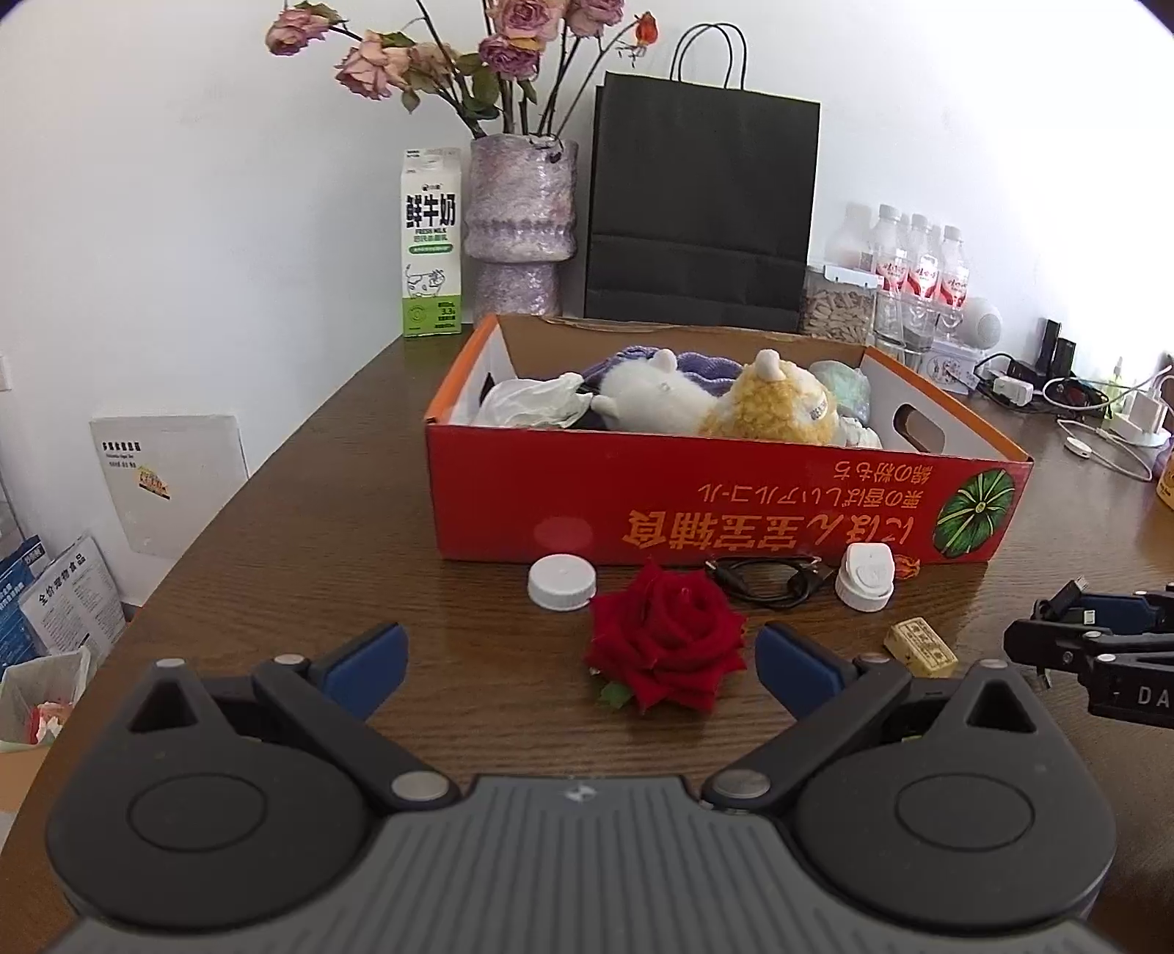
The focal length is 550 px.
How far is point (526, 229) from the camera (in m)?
0.556
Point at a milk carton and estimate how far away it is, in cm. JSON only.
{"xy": [430, 183], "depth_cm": 55.1}
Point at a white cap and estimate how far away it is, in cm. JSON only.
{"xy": [560, 584], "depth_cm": 23.6}
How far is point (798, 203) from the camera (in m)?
0.534
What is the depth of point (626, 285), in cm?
59.8
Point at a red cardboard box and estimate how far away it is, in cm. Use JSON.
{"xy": [511, 494], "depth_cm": 23.8}
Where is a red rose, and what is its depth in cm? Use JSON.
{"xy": [666, 637], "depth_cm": 18.4}
